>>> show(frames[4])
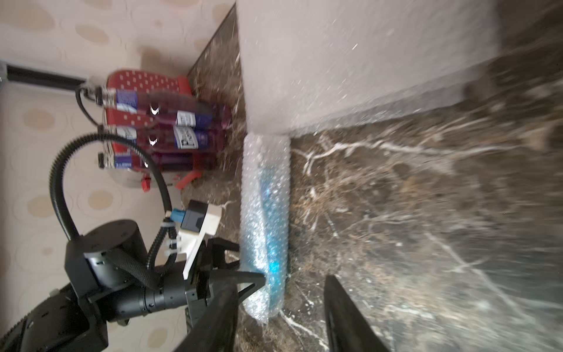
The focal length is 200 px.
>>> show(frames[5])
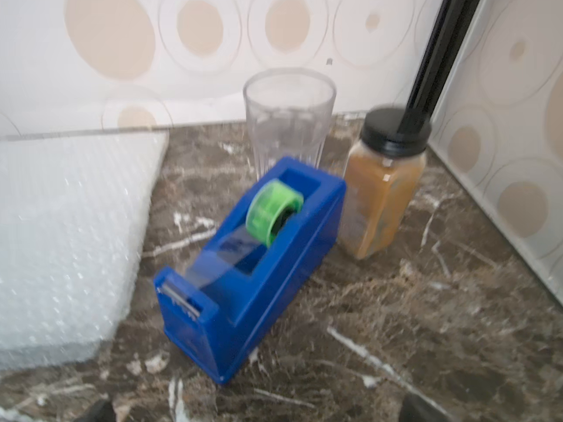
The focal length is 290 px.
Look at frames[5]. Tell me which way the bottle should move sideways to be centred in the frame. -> left
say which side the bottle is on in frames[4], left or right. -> left
